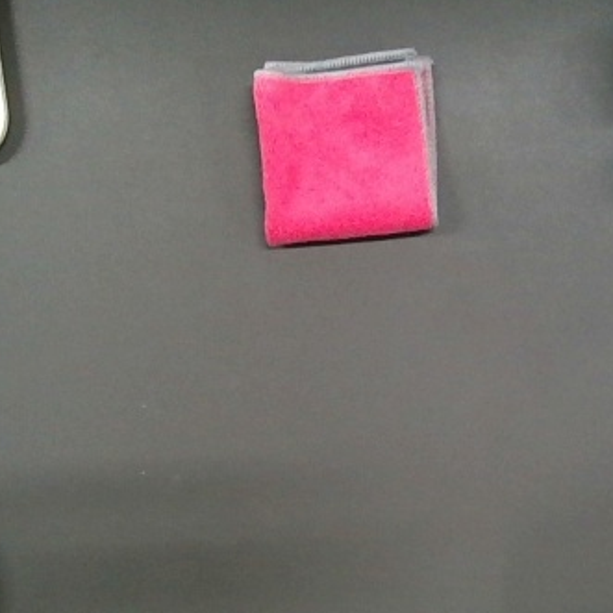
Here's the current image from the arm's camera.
Input: How far off is the pink cloth from whoever took this picture, in m? Return JSON.
Output: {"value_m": 0.490}
Input: What's the pink cloth's width, in m? Return JSON.
Output: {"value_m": 0.119}
